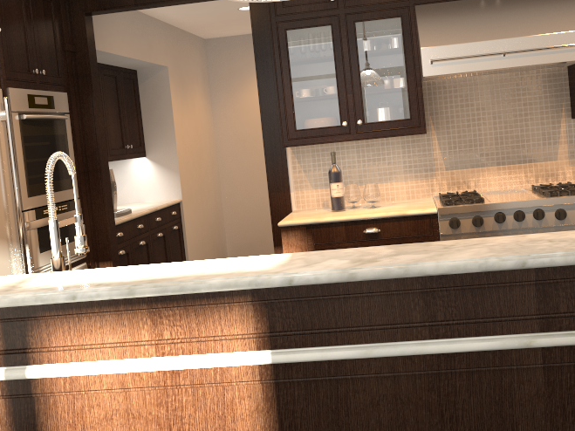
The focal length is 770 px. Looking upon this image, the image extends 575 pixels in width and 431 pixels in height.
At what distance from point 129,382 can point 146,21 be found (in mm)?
5273

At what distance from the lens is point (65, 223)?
248 cm

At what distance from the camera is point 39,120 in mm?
4708

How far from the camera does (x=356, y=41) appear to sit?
471 cm

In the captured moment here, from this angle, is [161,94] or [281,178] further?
[161,94]

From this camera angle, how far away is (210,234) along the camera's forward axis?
8293 mm

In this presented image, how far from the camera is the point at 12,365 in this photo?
1.99m

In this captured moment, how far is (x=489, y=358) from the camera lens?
1.80 m

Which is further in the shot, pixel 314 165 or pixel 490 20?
pixel 314 165

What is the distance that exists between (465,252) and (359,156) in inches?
128

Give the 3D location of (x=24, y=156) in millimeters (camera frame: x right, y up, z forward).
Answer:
(-1521, 344, 4499)

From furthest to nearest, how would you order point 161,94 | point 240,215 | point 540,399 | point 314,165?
point 240,215 → point 161,94 → point 314,165 → point 540,399

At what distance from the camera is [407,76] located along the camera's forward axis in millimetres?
4685

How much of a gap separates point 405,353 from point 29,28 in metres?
3.69

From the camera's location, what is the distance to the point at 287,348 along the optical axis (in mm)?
1874

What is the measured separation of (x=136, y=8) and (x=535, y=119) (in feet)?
9.12

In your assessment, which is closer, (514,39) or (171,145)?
(514,39)

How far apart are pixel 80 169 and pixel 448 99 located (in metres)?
2.51

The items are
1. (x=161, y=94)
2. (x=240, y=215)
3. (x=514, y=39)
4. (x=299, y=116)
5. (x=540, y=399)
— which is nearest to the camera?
(x=540, y=399)

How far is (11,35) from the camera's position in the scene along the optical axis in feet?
14.7

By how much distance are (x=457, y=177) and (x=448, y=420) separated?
3.33 meters

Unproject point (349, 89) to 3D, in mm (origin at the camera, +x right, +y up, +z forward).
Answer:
(386, 785, 4748)

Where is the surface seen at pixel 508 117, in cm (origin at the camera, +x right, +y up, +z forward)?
(143, 63, 491)
